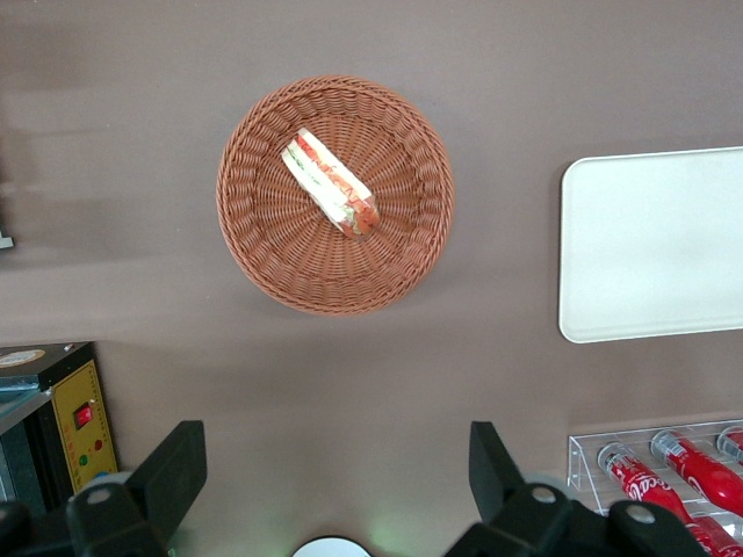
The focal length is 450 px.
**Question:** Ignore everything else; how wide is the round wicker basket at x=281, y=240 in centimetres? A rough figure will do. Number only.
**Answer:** 29

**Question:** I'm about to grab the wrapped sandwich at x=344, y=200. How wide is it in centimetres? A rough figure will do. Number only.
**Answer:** 5

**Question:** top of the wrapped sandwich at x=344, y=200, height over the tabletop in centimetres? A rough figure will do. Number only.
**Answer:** 13

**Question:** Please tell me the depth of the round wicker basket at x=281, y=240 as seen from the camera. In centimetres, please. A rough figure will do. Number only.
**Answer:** 61

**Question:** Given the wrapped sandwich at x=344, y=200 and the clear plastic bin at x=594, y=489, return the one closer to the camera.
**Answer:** wrapped sandwich

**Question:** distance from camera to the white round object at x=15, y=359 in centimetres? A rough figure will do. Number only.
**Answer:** 58

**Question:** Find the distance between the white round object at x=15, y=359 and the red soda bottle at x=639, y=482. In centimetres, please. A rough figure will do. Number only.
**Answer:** 85

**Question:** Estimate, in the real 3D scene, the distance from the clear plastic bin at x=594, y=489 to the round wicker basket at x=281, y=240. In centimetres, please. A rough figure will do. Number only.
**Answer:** 62

